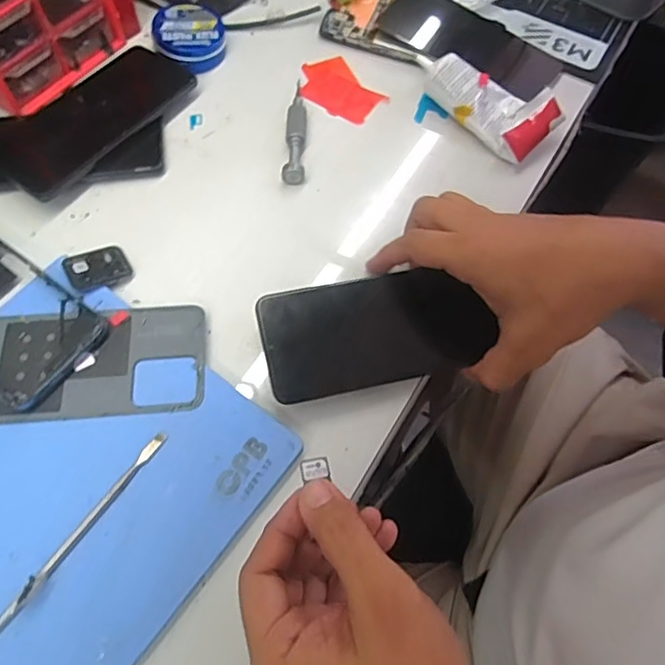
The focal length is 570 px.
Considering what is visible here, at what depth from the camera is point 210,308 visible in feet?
1.278

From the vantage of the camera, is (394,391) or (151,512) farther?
(394,391)

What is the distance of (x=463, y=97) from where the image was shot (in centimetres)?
44.8

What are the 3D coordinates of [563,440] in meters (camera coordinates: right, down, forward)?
(0.212, 0.097, 0.534)

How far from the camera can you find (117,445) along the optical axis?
1.128 feet

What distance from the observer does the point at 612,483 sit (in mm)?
405

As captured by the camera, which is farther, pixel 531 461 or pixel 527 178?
pixel 531 461

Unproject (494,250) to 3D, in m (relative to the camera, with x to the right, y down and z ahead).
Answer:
(0.093, -0.049, 0.327)

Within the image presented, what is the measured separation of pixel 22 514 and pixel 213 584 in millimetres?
117

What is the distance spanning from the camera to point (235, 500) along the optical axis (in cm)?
33.5

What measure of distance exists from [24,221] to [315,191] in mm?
220

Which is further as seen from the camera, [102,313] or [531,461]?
[531,461]

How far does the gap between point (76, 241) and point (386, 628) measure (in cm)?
33.1

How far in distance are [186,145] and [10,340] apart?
201 millimetres

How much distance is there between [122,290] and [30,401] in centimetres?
9.4

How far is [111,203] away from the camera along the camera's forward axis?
1.391 feet

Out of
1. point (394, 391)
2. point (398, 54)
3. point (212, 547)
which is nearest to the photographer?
point (212, 547)

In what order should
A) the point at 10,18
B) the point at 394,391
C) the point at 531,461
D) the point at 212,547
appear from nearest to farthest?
the point at 212,547 < the point at 394,391 < the point at 10,18 < the point at 531,461

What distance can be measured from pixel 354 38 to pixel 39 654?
0.508 meters

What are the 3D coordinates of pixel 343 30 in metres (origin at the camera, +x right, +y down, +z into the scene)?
(0.009, -0.279, 0.502)

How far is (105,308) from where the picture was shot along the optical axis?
383 millimetres

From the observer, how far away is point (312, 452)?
358 millimetres

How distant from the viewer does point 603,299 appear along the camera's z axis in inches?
12.46
